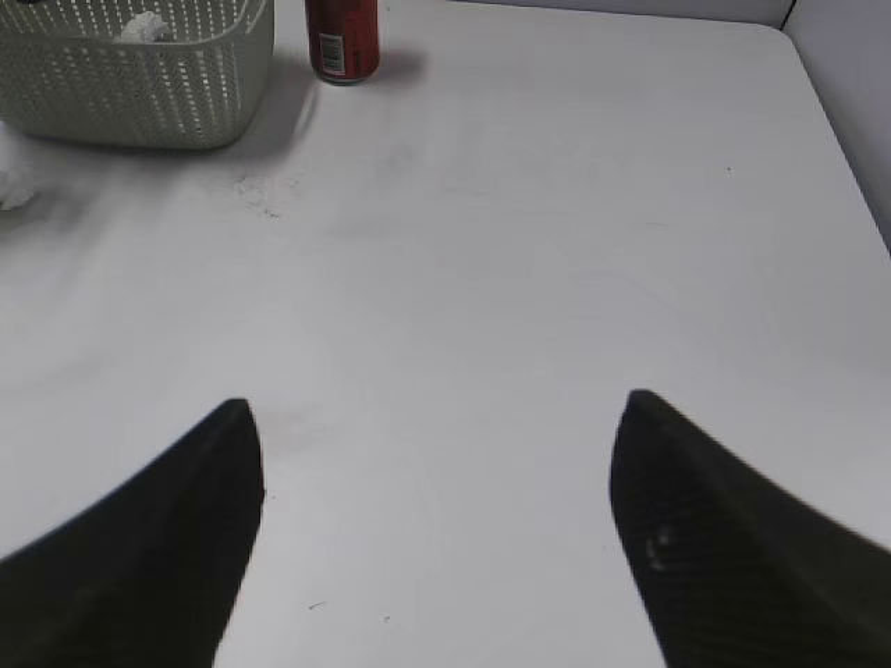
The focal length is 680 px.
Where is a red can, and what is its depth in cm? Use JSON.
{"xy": [344, 42], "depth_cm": 51.4}
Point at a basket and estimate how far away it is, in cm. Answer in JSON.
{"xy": [187, 91], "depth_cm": 43.2}
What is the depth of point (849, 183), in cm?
48.9
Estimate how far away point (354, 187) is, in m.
0.47
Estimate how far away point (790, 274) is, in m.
0.43
